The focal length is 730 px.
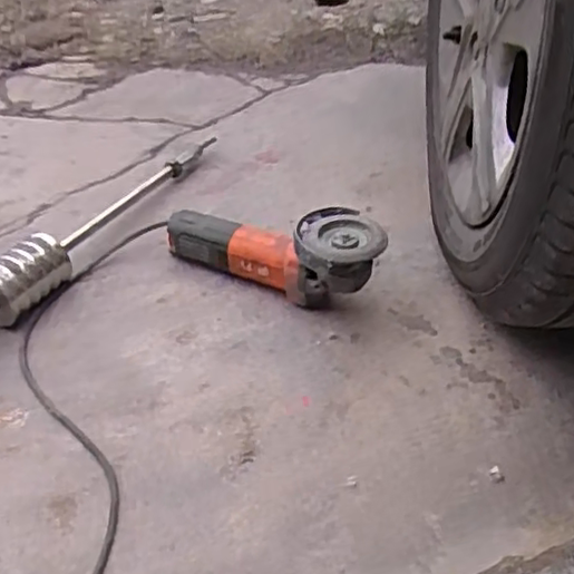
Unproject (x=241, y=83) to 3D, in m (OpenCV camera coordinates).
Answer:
(-0.079, -0.351, 1.292)

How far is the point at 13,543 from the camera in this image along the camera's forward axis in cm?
60.4

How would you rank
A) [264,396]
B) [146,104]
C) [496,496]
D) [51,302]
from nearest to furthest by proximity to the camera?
[496,496] → [264,396] → [51,302] → [146,104]

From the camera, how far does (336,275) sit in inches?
30.36

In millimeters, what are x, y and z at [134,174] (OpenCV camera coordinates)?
(-220, -161, 1062)

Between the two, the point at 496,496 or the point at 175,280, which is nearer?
the point at 496,496

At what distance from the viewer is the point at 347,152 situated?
1.109 metres

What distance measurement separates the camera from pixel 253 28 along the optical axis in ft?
4.723

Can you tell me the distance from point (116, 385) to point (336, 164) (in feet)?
1.624

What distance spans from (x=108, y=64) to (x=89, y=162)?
0.387 meters

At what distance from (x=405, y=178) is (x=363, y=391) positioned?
1.369 feet

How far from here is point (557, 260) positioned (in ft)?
1.868

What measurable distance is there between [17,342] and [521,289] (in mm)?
531

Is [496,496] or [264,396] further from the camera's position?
[264,396]

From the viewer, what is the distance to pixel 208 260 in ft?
2.877

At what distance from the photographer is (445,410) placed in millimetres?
718

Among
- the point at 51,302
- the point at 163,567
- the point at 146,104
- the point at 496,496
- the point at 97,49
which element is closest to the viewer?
the point at 163,567

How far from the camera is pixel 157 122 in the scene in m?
1.199

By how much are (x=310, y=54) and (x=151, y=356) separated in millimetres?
771

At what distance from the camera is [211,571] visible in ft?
1.914

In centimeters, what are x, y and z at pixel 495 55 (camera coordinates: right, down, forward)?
(18.5, -20.5, 66.8)

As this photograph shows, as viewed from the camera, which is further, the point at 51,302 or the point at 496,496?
the point at 51,302

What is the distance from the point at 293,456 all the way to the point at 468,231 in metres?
0.295
